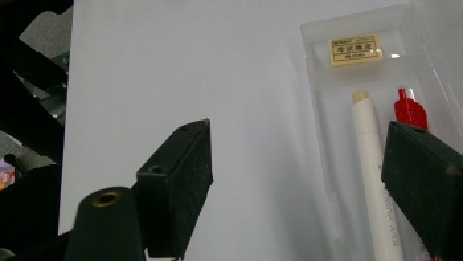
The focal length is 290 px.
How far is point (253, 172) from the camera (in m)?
0.176
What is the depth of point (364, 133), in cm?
16.2
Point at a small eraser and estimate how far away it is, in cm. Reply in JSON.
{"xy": [356, 49], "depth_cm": 18.5}
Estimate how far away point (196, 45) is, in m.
0.237
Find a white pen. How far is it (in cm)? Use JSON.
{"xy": [389, 260], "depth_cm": 13.0}
